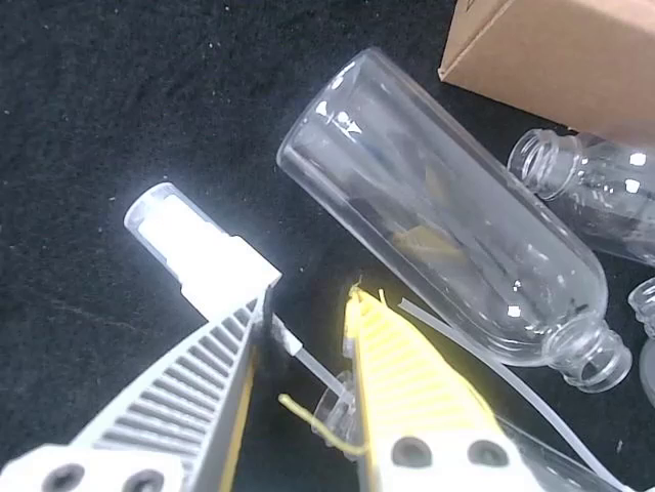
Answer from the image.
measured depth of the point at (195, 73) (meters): 0.154
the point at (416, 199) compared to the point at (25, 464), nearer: point at (25, 464)
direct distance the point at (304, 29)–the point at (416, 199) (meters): 0.079
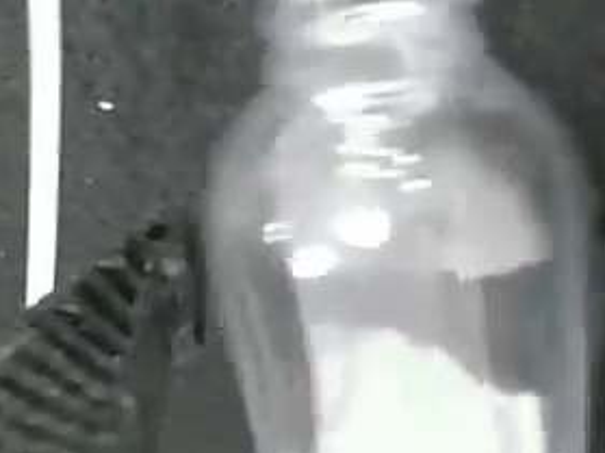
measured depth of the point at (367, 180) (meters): 0.115
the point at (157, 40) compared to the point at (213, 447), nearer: point at (157, 40)
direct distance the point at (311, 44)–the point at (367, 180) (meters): 0.017
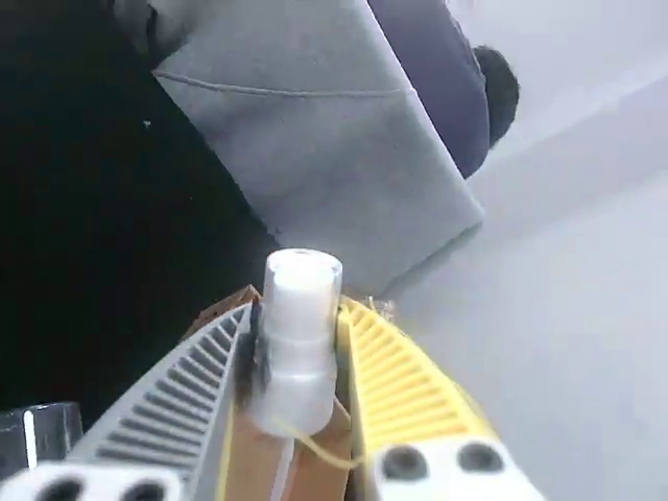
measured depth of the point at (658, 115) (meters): 1.060
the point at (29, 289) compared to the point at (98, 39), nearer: point at (29, 289)
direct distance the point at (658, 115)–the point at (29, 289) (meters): 1.251
